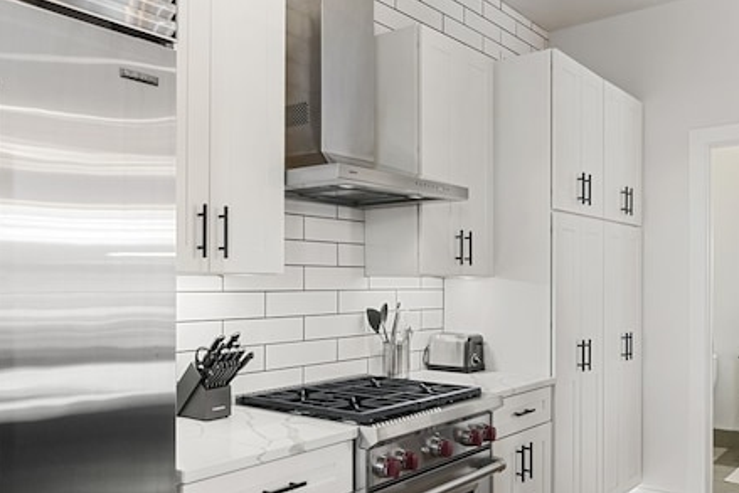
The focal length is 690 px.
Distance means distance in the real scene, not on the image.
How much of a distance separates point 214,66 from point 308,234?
0.91 metres

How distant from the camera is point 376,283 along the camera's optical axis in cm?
324

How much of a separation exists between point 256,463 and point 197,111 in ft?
3.40

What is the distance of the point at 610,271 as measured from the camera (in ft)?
12.6

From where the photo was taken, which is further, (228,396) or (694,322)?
(694,322)

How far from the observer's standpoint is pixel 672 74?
4.18m

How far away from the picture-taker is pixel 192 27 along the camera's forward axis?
2.11 meters

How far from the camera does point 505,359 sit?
11.1 ft

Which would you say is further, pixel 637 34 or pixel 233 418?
pixel 637 34

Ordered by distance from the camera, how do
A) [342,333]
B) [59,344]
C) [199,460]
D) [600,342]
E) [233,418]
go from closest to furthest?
1. [59,344]
2. [199,460]
3. [233,418]
4. [342,333]
5. [600,342]

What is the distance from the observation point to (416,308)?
3.44 m

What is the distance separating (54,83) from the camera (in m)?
1.47

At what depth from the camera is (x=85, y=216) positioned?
59.0 inches

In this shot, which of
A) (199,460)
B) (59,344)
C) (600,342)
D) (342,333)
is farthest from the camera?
(600,342)

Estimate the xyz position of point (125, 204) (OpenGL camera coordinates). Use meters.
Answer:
(-0.54, 0.09, -1.57)

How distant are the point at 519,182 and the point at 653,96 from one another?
1.47 metres

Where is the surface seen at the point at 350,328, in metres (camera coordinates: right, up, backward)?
(-0.08, -0.37, -3.10)

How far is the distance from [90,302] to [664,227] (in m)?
3.61

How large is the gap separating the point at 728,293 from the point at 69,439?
585 cm

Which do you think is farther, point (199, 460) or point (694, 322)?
point (694, 322)

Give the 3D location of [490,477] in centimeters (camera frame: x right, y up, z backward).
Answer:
(48, -91, -264)

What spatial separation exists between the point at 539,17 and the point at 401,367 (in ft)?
8.46

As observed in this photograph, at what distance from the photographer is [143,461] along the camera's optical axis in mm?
1570
